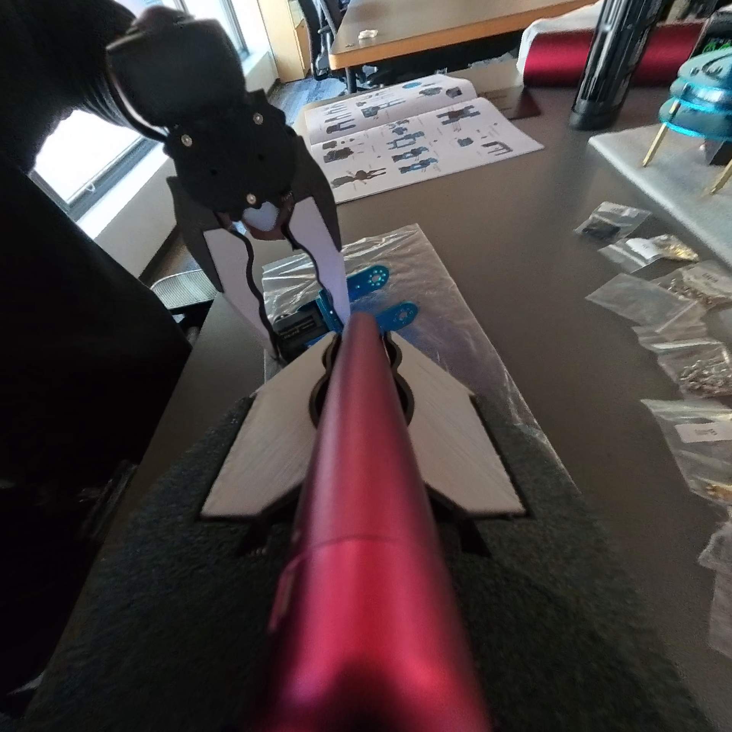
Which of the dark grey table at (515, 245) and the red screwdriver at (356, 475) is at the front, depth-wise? red screwdriver
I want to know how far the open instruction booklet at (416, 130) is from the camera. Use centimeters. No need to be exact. 47
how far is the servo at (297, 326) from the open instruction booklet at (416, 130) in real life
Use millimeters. 416
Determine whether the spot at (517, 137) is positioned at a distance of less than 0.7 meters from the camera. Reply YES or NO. YES
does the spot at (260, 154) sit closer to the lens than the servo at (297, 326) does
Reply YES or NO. YES
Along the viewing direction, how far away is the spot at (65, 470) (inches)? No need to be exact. 10
